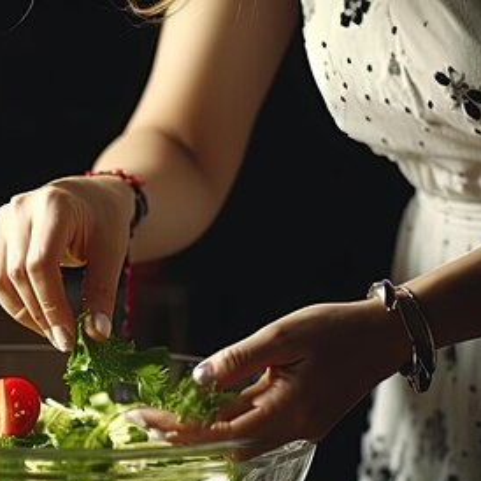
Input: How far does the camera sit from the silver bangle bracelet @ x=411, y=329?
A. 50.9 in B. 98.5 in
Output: A. 50.9 in
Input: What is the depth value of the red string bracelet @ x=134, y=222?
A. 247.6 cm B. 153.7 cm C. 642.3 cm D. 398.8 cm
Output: B. 153.7 cm
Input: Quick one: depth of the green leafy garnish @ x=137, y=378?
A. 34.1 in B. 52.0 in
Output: B. 52.0 in
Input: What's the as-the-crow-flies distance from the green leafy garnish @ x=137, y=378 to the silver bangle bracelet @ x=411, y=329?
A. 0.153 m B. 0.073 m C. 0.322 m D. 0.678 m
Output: A. 0.153 m
